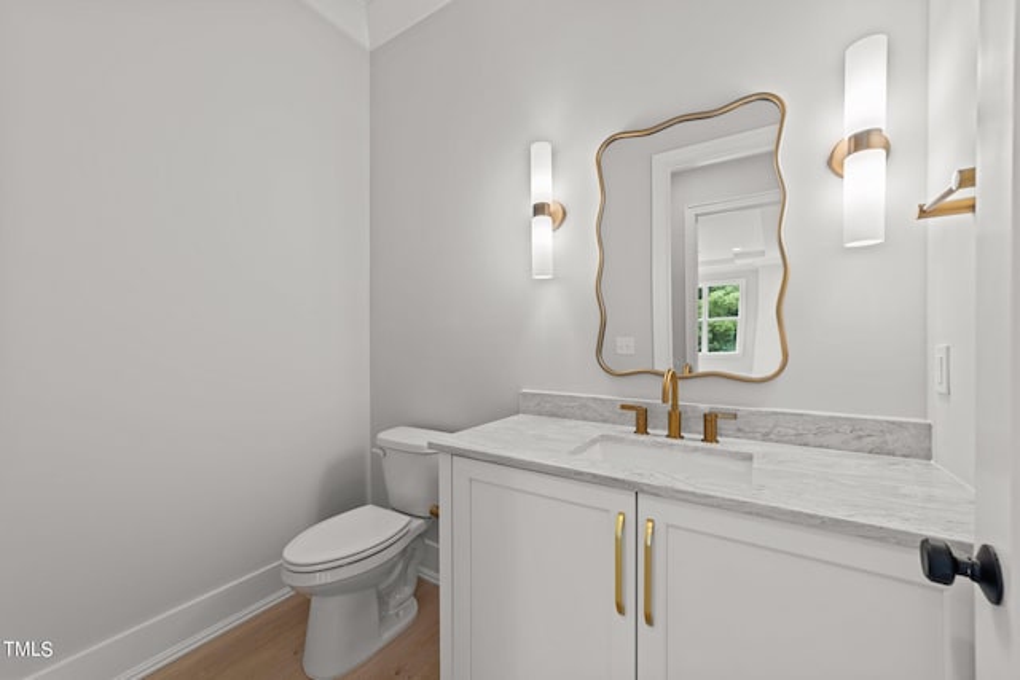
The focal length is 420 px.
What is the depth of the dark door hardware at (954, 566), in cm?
47.0
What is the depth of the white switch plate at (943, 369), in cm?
95.7
